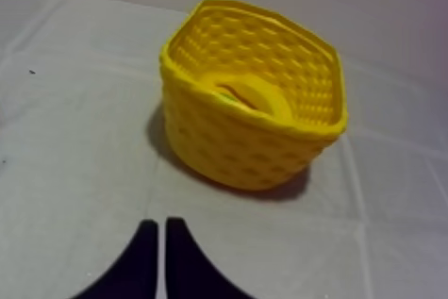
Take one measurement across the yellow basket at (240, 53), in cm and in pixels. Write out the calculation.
Real span ≈ 16.6 cm
Edge pixels: (162, 48), (328, 144)
Apparent span = √((328 - 162)² + (144 - 48)²) = 192 px
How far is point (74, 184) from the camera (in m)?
0.327
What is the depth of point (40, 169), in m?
0.331
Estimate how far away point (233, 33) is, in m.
0.448
